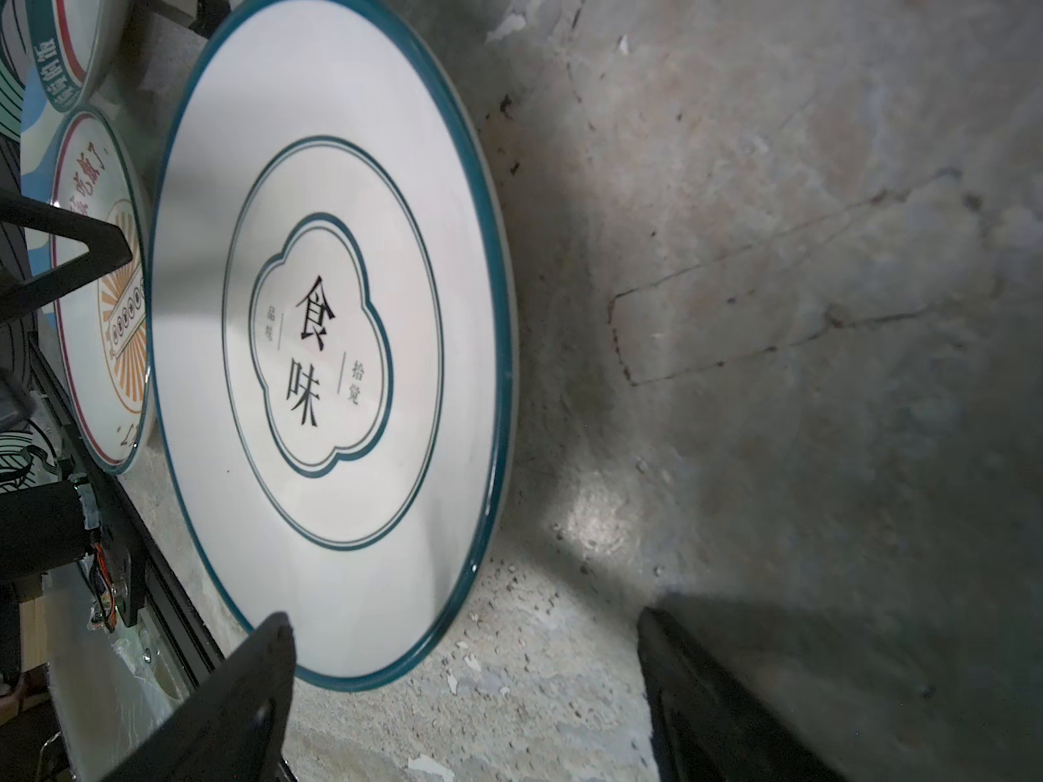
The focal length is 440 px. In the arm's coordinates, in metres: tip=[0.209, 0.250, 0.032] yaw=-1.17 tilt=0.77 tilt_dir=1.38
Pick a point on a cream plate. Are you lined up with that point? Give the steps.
Cream plate: at (101, 313)
Where the gripper would land, going straight down: (524, 584)
Gap right in the picture ≈ -0.349 m
Gap up in the picture ≈ 0.085 m
Picture right, in the arm's axes = (cos(yaw), sin(yaw)) = (cos(-1.17), sin(-1.17)) = (0.390, -0.921)
Picture up, in the arm's axes = (-sin(yaw), cos(yaw)) = (0.921, 0.390)
Move = gap right · picture right + gap up · picture up = -0.349 · (0.390, -0.921) + 0.085 · (0.921, 0.390) = (-0.058, 0.355) m
Target = tip + move = (0.209, 0.250) + (-0.058, 0.355) = (0.151, 0.605) m
Distance to move = √((-0.058)² + 0.355²) = 0.360 m
Lined up (within 0.02 m)? 0.360 ≥ 0.02, so no
